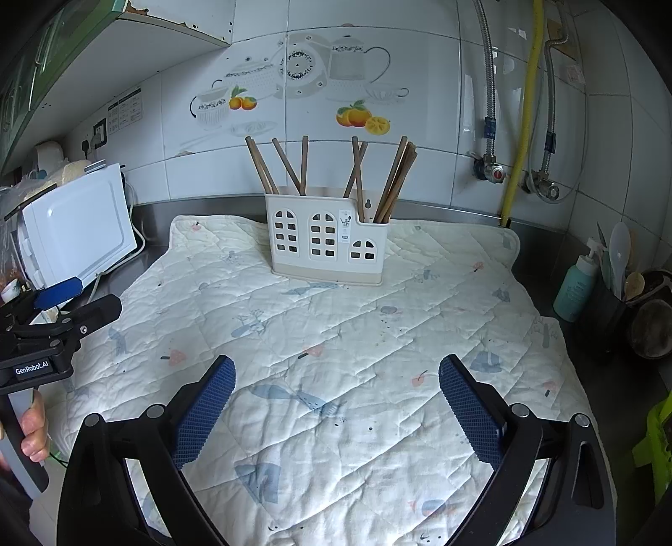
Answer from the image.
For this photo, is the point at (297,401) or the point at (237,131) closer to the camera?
the point at (297,401)
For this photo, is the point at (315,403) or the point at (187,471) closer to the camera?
the point at (187,471)
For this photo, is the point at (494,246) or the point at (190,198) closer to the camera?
the point at (494,246)
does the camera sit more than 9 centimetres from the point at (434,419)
yes
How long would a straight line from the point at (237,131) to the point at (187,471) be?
about 56.8 centimetres
